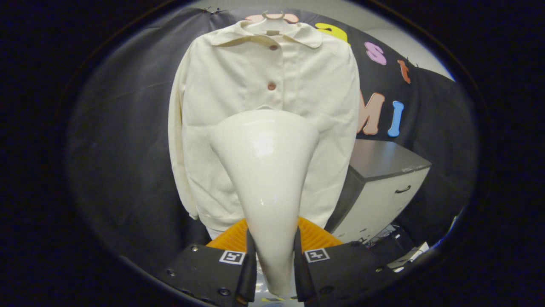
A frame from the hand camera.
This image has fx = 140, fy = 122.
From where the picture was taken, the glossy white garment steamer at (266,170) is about 0.091 m away.
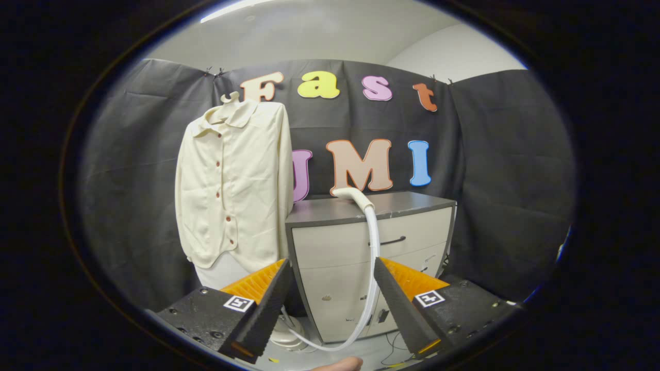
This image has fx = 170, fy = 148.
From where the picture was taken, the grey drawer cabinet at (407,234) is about 0.455 m away.
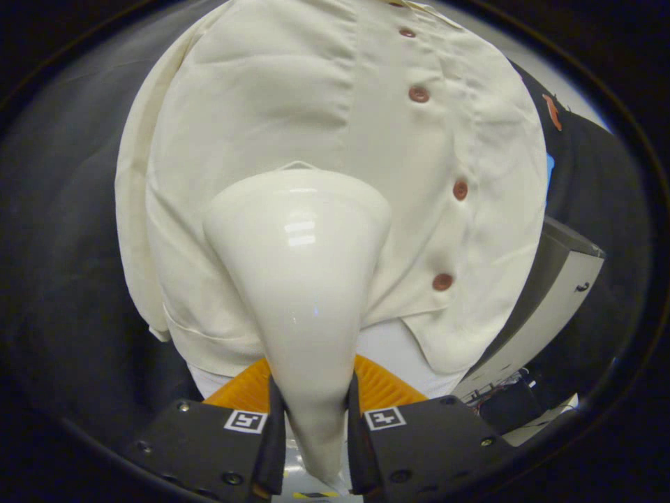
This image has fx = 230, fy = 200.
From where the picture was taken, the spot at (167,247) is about 0.131 m away.
